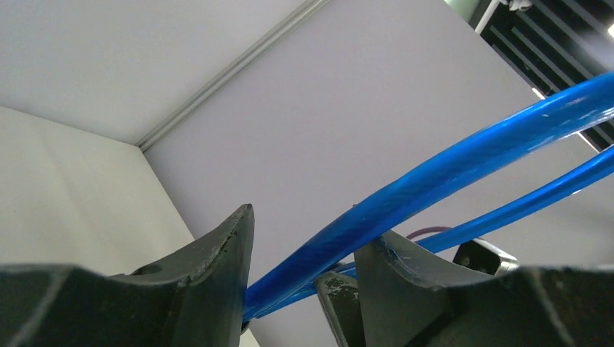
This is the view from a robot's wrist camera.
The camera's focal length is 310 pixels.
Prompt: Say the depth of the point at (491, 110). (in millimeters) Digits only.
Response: 778

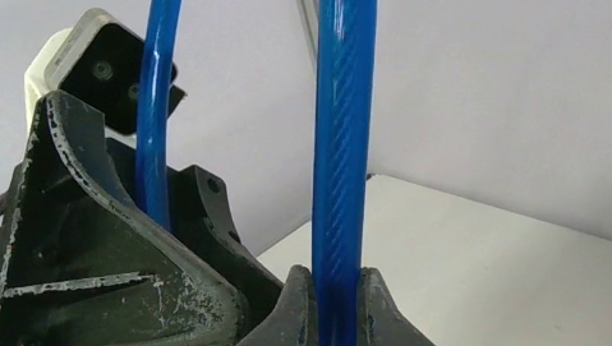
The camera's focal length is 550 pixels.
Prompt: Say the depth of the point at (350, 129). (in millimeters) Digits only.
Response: 116

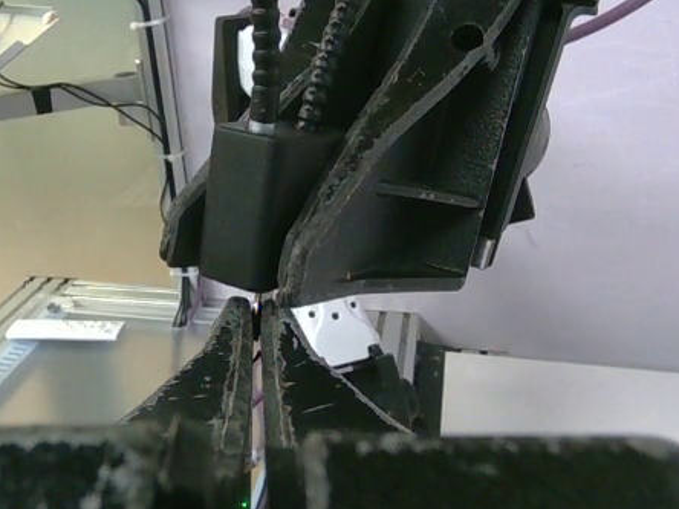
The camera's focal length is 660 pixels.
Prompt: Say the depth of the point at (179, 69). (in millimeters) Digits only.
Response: 743

